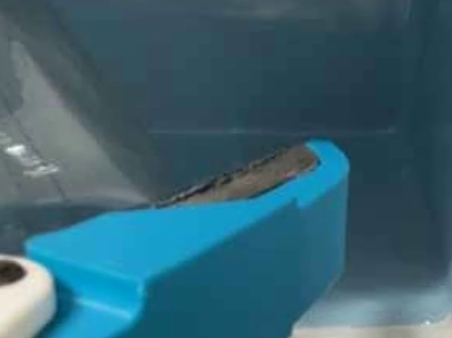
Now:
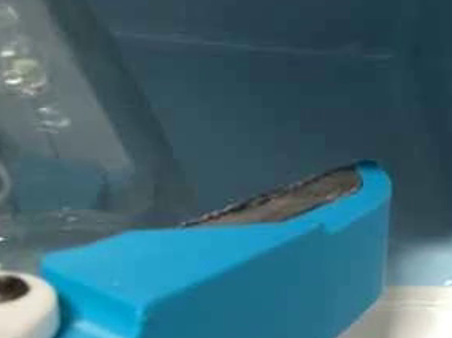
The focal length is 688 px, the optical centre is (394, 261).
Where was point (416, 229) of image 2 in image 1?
[408, 275]
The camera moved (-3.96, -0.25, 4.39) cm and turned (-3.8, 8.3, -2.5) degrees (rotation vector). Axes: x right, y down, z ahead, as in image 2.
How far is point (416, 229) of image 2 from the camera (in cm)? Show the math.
In image 1: (408, 275)
Lens distortion: small
Corrected for the turn = (408, 275) rotated by (3.8, -8.3, 2.5) degrees = (308, 228)
Disparity in x = 308 - 416 = -108 px
Pixels from centre = 308 - 394 = -86 px
Depth = (focal length * move right - pixels from centre * move ahead) / disparity = (688 * (-3.96) - (-86) * 4.39) / (-108) = (-2724.48 - (-377.54)) / (-108) = -2346.94 / (-108) = 21.7 cm
